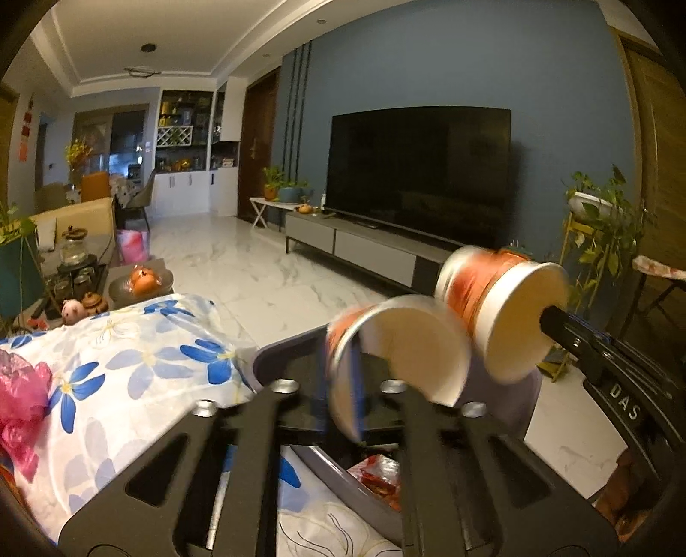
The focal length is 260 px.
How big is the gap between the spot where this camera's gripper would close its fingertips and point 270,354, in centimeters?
11.9

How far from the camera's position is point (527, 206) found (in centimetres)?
111.8

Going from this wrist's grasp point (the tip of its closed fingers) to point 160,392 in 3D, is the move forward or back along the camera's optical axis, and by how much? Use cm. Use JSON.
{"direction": "forward", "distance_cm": 3.5}

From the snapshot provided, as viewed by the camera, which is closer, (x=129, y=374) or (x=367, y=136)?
(x=129, y=374)

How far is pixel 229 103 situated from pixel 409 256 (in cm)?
381.6

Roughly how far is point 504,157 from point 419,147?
0.530 meters

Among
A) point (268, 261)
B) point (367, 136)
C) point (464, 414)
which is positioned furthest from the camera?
point (268, 261)

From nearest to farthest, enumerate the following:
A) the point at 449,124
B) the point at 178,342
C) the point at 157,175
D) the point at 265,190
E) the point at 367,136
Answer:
1. the point at 178,342
2. the point at 449,124
3. the point at 367,136
4. the point at 265,190
5. the point at 157,175

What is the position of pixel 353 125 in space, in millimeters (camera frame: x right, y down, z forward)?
(90, -1101, 1714)

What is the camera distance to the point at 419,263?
1.313m

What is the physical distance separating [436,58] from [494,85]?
47.1 centimetres

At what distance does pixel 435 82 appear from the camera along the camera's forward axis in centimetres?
129.7

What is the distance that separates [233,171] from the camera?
3749 mm

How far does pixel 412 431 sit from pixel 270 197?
105.53 inches

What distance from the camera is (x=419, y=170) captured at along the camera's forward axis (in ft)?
4.705

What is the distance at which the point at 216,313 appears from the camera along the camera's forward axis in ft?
1.422

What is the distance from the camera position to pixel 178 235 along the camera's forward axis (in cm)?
269.6

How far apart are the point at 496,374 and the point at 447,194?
141.5cm

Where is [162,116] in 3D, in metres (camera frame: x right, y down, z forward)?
(-2.968, -2.629, 2.995)

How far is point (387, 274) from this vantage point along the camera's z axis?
1.486 metres

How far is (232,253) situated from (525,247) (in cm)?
225.1

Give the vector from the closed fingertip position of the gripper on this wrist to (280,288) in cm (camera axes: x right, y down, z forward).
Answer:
(-39.1, 5.6, 152.7)

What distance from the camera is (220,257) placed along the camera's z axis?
2097 millimetres

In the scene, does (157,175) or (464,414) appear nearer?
(464,414)

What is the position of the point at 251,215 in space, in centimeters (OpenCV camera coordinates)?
(-130.3, -85.3, 357.8)

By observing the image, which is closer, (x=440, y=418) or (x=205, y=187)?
(x=440, y=418)

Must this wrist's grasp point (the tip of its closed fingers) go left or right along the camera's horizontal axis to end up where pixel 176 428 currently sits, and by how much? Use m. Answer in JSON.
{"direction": "left", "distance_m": 0.047}
